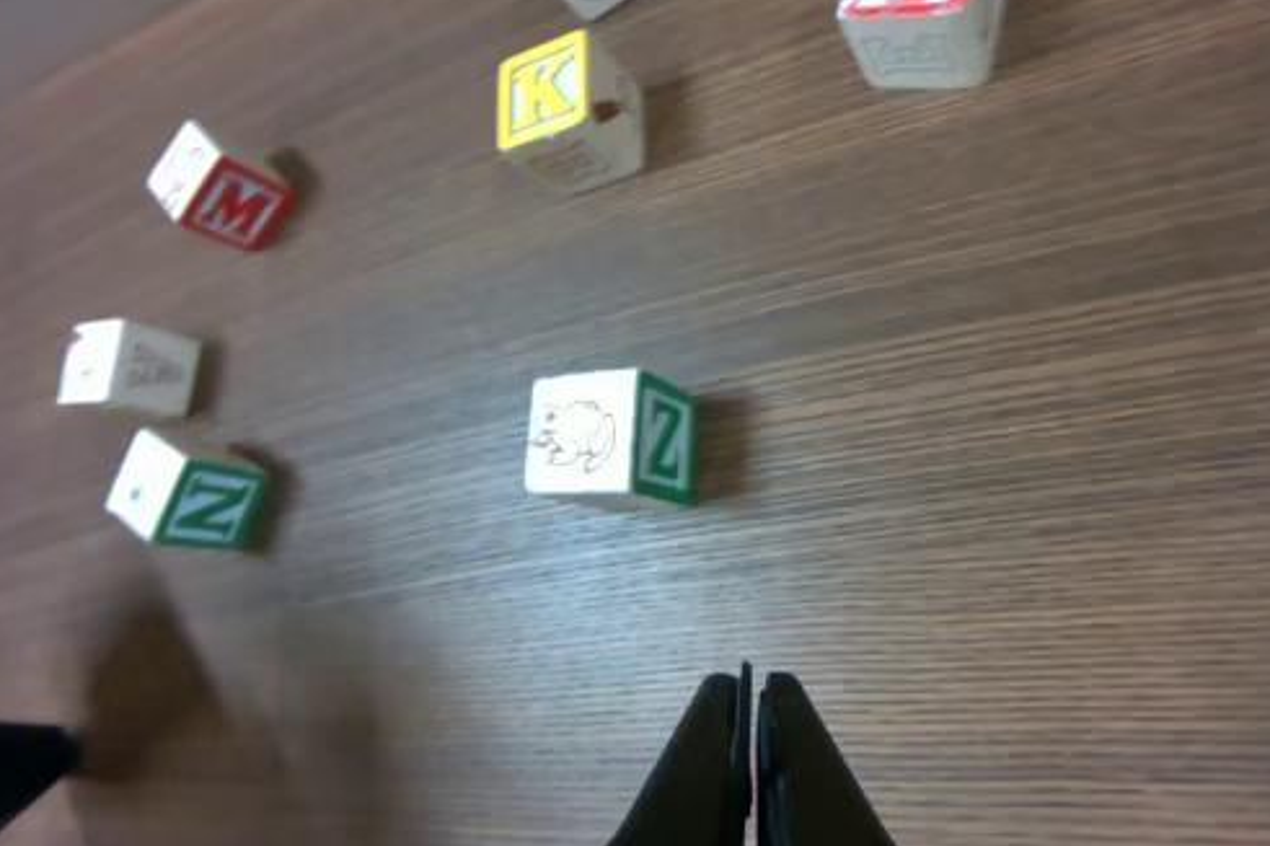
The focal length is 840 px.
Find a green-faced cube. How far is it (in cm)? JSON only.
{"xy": [614, 417], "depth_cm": 19.6}
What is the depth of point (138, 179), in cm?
37.1
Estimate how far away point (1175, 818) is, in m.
0.160
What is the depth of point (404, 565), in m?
0.254
